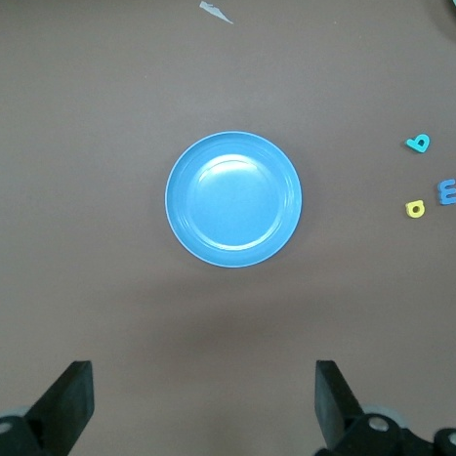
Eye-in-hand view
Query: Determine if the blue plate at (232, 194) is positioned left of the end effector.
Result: no
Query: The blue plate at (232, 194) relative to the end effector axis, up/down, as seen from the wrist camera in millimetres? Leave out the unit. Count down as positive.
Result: -73
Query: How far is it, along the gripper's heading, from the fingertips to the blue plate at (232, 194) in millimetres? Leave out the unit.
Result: 409
